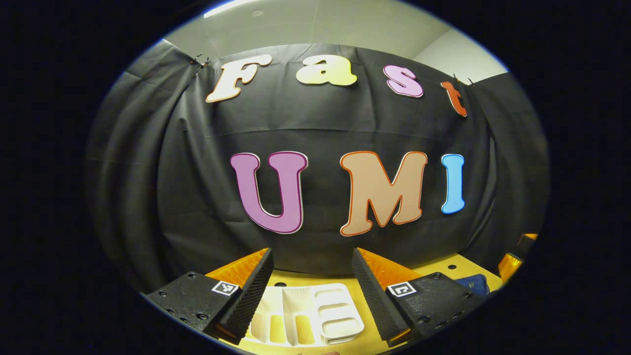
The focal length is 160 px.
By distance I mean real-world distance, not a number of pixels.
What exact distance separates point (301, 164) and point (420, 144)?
0.349 metres

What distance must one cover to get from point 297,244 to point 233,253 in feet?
1.081

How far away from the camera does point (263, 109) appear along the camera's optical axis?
0.462 m

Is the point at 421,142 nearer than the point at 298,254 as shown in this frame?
Yes

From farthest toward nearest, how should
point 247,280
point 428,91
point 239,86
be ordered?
point 239,86
point 428,91
point 247,280

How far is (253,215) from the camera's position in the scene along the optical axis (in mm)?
485

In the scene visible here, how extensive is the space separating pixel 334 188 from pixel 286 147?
0.199 metres

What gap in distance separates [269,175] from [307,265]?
1.343 feet

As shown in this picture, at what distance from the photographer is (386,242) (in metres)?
0.429

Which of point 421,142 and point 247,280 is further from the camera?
point 421,142

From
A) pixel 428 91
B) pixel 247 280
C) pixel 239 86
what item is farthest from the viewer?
pixel 239 86

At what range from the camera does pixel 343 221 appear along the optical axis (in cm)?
45.1

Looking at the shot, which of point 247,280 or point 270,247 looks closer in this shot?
point 247,280

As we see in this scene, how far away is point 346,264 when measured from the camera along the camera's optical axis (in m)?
0.504

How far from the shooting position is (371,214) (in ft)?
1.415

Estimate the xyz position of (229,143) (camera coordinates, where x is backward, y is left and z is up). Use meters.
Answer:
(-0.475, 0.297, 0.140)

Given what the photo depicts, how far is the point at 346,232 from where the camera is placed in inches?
17.97

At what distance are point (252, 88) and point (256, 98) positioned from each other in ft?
0.197

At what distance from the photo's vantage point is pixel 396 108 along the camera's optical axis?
1.273 ft

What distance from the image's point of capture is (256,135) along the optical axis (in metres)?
0.463

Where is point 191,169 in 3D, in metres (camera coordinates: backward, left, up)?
(-0.480, 0.488, 0.045)

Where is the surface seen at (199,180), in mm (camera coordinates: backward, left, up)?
(-491, 446, -4)

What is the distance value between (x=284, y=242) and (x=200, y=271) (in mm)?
486
